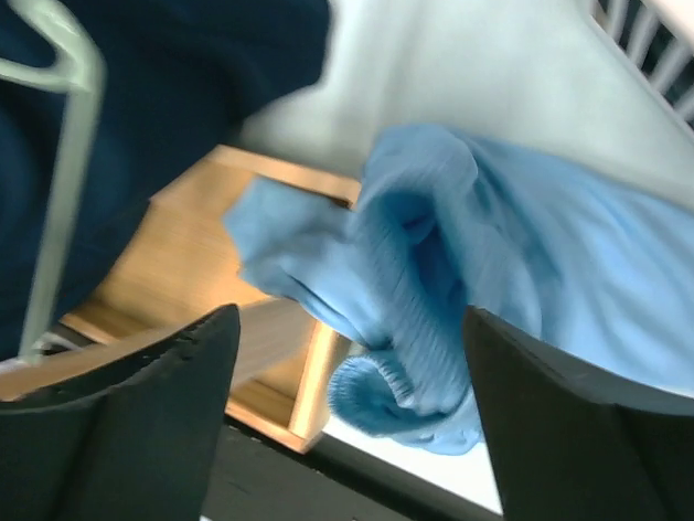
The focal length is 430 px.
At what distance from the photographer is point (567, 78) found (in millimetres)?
310

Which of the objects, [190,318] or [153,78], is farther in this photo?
[190,318]

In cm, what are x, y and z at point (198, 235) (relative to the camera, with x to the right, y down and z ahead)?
(-15.8, -2.6, 46.0)

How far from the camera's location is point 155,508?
89 millimetres

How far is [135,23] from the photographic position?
268 millimetres

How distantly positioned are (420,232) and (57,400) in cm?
22.2

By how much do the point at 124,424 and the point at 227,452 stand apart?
0.435 meters

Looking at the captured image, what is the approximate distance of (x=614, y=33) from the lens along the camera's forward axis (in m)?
0.268

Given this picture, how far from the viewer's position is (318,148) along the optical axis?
15.60 inches

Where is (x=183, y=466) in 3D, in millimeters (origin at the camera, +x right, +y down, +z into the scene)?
(-39, 49, 103)

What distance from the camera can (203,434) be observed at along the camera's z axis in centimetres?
11.6

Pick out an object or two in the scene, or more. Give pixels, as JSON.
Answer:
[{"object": "light blue shorts", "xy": [437, 240]}]

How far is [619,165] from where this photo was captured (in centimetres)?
30.0

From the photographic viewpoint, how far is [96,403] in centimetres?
6.9

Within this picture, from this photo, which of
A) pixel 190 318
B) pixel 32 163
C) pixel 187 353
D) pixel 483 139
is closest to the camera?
pixel 187 353

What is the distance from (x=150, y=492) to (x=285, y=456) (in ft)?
1.245

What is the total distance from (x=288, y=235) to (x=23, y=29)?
0.764 ft

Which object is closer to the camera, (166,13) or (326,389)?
(166,13)
